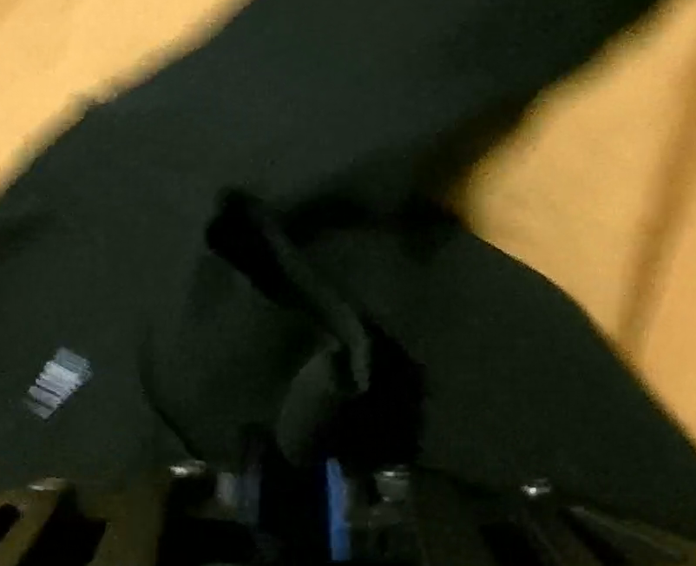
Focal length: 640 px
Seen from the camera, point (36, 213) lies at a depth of 0.32 m.
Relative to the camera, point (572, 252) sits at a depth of 0.15 m.
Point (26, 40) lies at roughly 0.66 m from the camera.
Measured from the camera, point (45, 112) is 0.45 m away.
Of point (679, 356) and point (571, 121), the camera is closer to point (679, 356).
